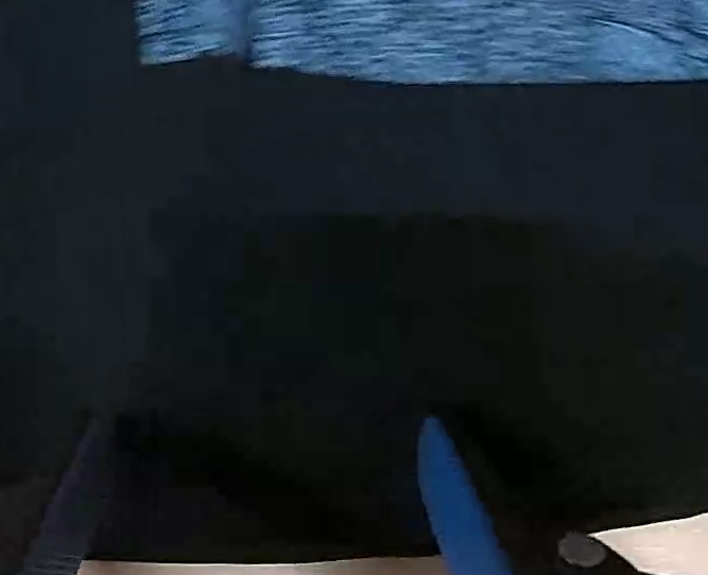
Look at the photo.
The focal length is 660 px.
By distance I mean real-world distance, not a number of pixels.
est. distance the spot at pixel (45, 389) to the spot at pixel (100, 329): 2.0 cm
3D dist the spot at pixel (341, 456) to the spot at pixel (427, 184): 6.2 cm
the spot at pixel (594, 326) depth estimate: 13.8 cm
